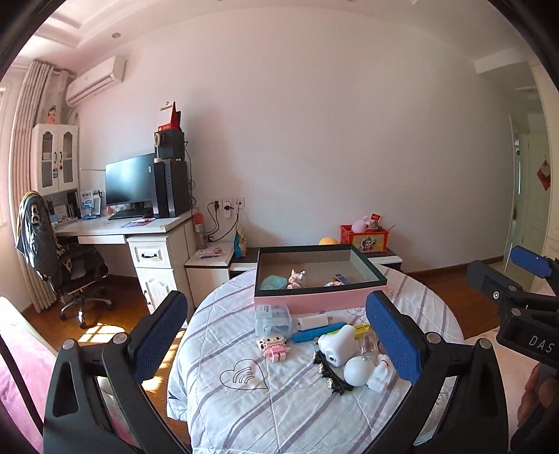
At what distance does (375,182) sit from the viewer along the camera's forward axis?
1548mm

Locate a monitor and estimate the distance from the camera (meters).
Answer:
(129, 180), 1.371 meters

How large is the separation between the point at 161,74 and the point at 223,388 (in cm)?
210.2

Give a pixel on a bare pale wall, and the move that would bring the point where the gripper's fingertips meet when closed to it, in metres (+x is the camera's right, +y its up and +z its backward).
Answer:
(332, 140), offset (0.429, 0.708, -1.343)

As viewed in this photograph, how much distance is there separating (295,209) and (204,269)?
2.573 ft

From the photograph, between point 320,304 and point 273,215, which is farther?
point 273,215

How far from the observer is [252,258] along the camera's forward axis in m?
1.48

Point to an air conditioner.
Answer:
(96,82)

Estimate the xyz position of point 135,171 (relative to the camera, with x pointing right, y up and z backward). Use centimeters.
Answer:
(-106.8, 44.6, -135.7)

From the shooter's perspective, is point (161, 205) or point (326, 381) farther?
point (161, 205)

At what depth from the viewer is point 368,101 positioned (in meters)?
1.39

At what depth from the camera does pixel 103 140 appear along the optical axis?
1427 mm

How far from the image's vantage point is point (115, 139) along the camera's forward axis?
1.43 m

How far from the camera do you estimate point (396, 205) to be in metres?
1.59

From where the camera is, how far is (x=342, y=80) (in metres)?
1.35

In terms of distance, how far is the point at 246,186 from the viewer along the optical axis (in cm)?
155.6

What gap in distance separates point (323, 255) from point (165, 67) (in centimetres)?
196.1

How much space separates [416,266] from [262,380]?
2.04 m

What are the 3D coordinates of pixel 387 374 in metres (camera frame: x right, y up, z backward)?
(0.151, -0.194, -0.211)

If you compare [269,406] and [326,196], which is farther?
[326,196]
